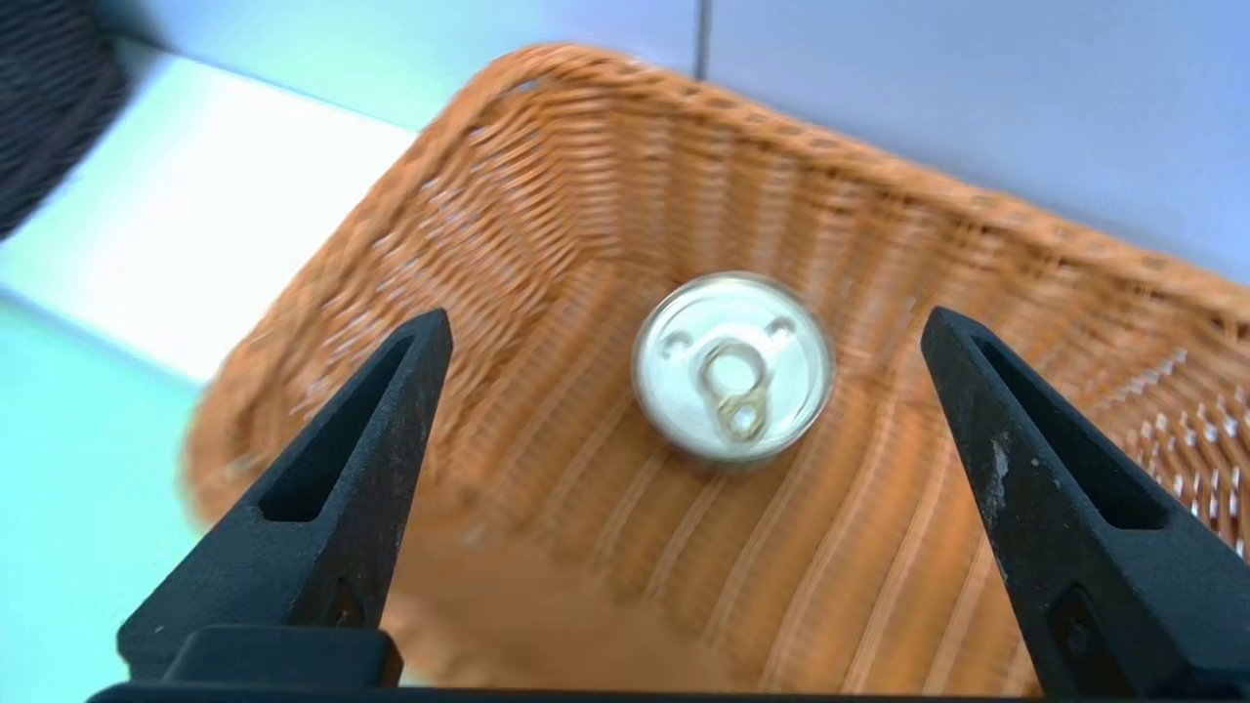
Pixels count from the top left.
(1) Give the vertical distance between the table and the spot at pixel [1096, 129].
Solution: ~11.0 centimetres
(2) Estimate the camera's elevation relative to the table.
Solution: ~24.9 centimetres
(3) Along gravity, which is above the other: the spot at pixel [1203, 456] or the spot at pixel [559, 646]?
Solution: the spot at pixel [1203, 456]
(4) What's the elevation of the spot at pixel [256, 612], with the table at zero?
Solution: ~18.3 centimetres
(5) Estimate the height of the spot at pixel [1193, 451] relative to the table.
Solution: ~5.4 centimetres
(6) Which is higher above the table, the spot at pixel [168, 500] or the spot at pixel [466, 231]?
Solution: the spot at pixel [466, 231]
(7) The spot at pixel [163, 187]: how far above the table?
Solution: ~0.0 centimetres
